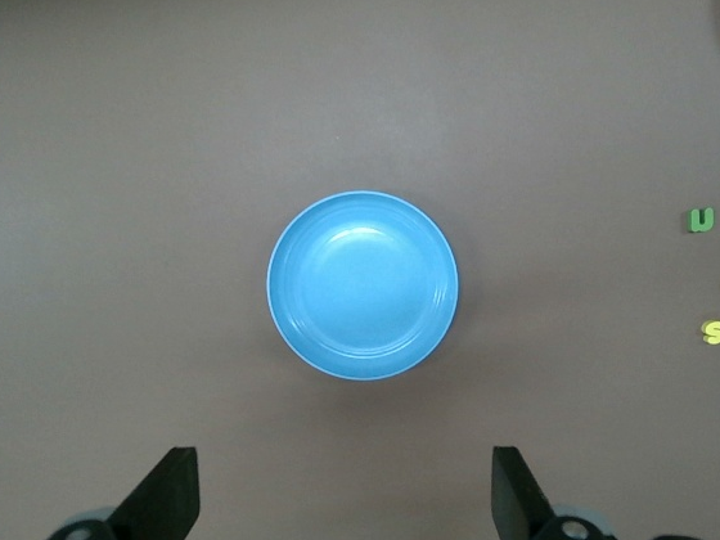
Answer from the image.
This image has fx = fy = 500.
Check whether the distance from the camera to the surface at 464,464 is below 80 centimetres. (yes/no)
yes
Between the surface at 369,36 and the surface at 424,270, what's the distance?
24.8 centimetres
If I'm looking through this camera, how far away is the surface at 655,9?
49.1 centimetres
